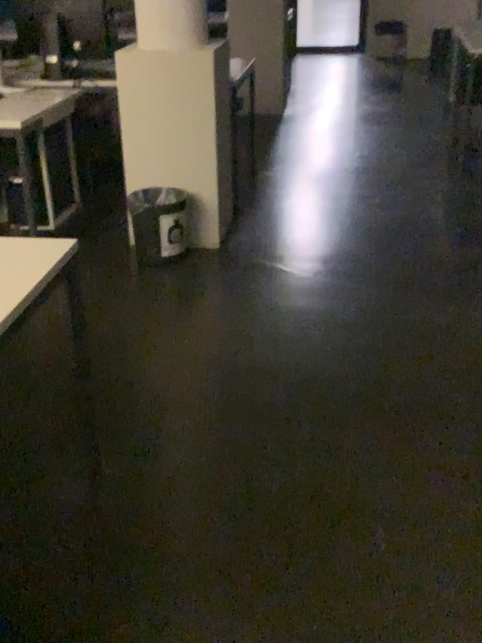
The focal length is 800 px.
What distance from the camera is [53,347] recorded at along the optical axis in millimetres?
3030

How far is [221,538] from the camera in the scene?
2.11 metres

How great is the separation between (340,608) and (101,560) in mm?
604

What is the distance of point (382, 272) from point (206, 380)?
120cm

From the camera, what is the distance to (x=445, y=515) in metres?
2.18

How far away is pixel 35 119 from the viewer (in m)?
3.66

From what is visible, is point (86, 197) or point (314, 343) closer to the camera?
point (314, 343)

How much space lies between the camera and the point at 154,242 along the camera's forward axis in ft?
12.6

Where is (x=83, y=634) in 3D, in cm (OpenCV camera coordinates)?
(-36, 71, 182)

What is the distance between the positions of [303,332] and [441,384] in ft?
1.98

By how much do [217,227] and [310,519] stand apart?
2078mm

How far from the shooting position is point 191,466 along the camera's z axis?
7.85ft

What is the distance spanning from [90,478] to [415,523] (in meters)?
0.92

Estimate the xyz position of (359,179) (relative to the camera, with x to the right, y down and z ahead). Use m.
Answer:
(0.74, -0.89, 4.98)

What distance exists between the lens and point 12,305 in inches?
67.3

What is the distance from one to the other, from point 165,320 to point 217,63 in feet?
5.11

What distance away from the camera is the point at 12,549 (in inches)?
81.6

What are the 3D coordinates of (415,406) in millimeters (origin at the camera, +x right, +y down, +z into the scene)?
(573, 279, 2664)

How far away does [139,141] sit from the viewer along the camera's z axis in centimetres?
385
